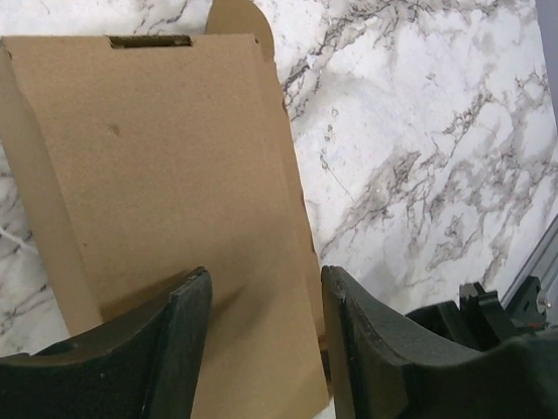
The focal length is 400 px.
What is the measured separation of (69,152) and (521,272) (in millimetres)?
493

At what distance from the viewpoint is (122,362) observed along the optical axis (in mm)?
68

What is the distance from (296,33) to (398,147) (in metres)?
0.120

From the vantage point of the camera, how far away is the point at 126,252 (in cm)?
13.2

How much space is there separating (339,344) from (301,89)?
0.183 metres

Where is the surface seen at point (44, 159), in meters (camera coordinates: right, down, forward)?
(-0.071, -0.015, 0.120)

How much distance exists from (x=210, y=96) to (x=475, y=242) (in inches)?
13.19

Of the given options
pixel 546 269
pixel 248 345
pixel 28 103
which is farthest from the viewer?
pixel 546 269

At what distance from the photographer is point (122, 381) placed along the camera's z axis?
0.067 metres

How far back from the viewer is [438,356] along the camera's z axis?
6.4 centimetres

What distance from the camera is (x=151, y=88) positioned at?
137 millimetres

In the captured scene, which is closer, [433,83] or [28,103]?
[28,103]

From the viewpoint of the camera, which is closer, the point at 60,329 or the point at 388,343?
the point at 388,343

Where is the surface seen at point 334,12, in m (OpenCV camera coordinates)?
(0.037, -0.132, 0.269)

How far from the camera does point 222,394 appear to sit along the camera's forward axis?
157 mm

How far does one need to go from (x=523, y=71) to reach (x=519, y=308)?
27.0 cm

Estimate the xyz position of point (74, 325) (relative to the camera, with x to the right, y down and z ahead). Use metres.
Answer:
(-0.083, 0.047, 0.158)

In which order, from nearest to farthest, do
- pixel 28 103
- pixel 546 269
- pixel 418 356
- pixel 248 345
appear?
1. pixel 418 356
2. pixel 28 103
3. pixel 248 345
4. pixel 546 269

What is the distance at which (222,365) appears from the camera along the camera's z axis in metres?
0.157

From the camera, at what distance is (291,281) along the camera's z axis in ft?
0.588

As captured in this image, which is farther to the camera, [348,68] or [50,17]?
[348,68]

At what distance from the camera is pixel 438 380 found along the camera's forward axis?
43 millimetres

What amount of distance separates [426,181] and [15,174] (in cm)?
29.1
